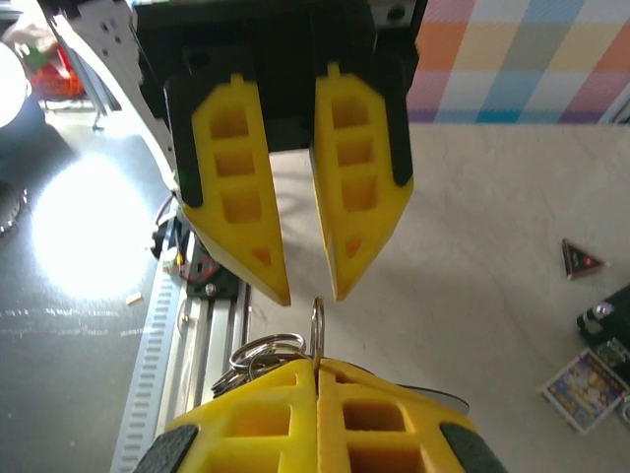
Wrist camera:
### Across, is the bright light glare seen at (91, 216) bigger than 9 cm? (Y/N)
Y

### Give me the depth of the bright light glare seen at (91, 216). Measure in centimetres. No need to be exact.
Maybe 60 cm.

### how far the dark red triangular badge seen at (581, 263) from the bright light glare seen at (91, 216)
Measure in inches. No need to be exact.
Best guess: 29 in.

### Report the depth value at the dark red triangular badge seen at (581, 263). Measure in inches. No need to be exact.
It's 22 in away.

